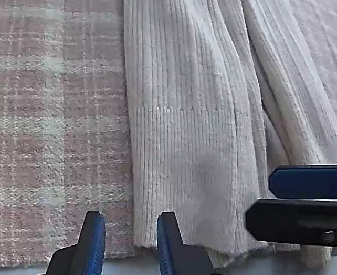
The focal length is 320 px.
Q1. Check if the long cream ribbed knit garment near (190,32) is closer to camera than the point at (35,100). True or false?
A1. false

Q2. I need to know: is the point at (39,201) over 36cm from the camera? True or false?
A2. false

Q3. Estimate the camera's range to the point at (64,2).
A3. about 19.7cm

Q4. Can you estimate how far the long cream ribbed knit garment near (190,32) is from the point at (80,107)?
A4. about 8.4cm

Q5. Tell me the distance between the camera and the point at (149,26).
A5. about 19.7cm

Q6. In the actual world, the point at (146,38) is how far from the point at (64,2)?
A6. about 6.3cm

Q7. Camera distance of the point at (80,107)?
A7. about 18.1cm

